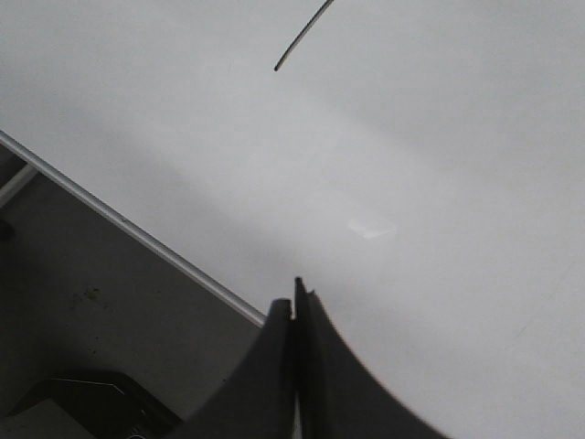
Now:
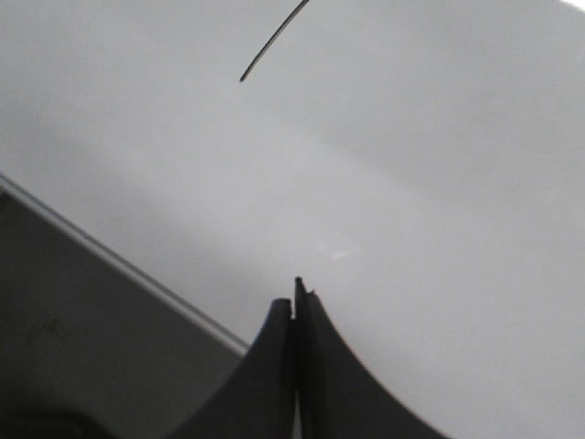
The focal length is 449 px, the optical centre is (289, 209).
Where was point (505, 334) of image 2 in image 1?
[555, 339]
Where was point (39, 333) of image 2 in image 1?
[81, 304]
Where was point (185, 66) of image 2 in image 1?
[222, 52]
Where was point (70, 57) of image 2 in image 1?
[107, 41]
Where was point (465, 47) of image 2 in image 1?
[529, 33]
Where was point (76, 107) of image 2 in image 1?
[113, 93]
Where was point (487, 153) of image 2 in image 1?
[548, 150]
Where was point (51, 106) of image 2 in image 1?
[89, 91]
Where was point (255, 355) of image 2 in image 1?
on the gripper
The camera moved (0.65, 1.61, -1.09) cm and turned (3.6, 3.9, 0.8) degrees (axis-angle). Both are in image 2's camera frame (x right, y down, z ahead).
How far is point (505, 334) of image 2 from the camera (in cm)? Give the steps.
Match in image 1: (555, 339)
Lens distortion: small
With the camera's turn undone = (555, 339) rotated by (-3.6, -3.9, -0.8) degrees = (522, 361)
Shift in y = 361 - 334 = 27 px
Pixels from centre = 361 - 209 = 152 px
Depth = (focal length · move down - pixels from centre · move ahead) / shift = (449 · 1.61 - 152 · (-1.09)) / 27 = (722.89 - (-165.68)) / 27 = 888.57 / 27 = 32.9 cm
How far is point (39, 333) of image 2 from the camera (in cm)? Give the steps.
Match in image 1: (81, 304)
Lens distortion: small
With the camera's turn undone = (81, 304) rotated by (-3.6, -3.9, -0.8) degrees = (40, 341)
Shift in y = 341 - 333 = 8 px, too small to triangulate
Depth ≈ 102.1 cm
